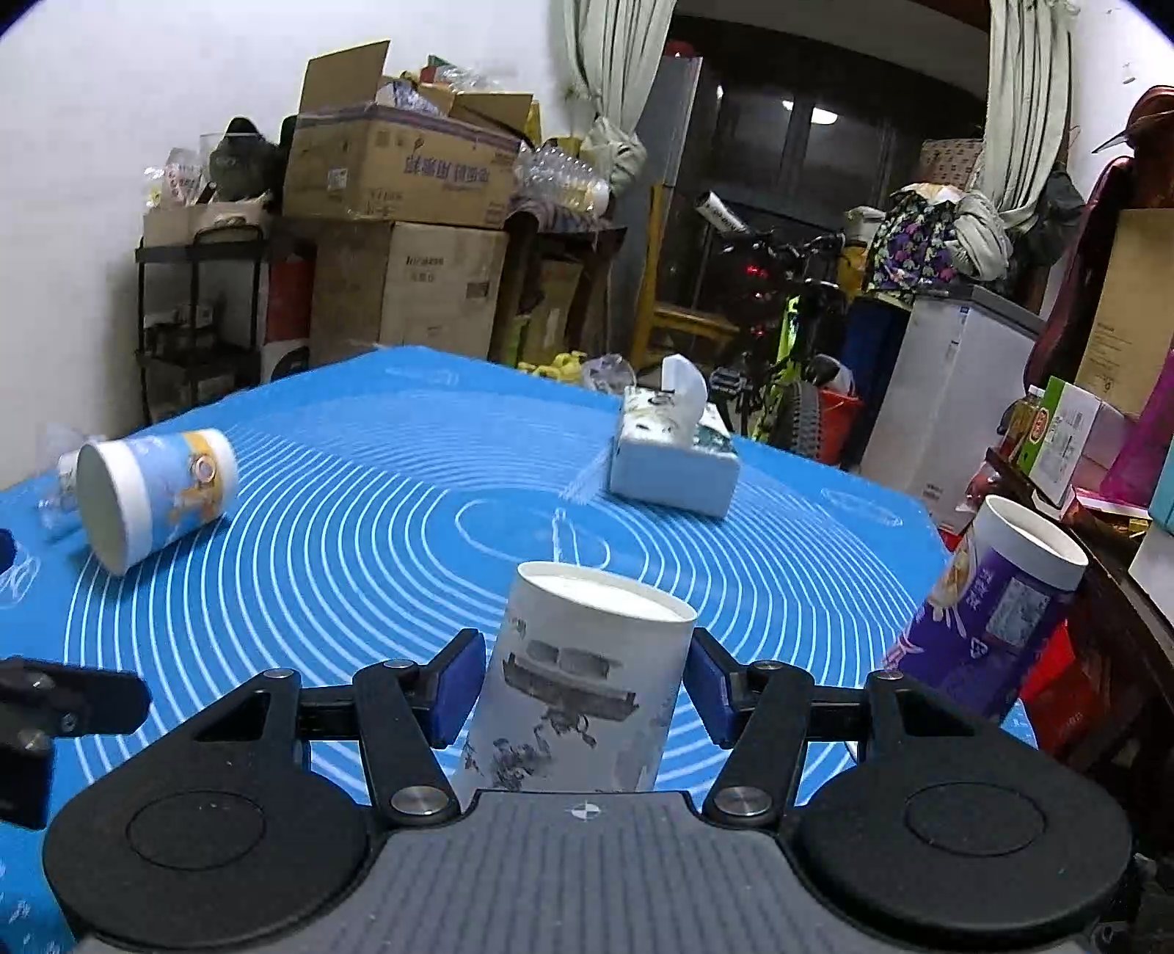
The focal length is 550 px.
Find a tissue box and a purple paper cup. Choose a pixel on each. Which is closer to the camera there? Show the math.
Tissue box: pixel (695, 478), depth ≈ 38.3 cm
Purple paper cup: pixel (980, 630), depth ≈ 16.6 cm
Compare the depths: 16.6 < 38.3
Answer: purple paper cup
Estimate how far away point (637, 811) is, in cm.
5.6
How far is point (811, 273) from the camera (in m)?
1.332
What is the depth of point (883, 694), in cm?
8.2
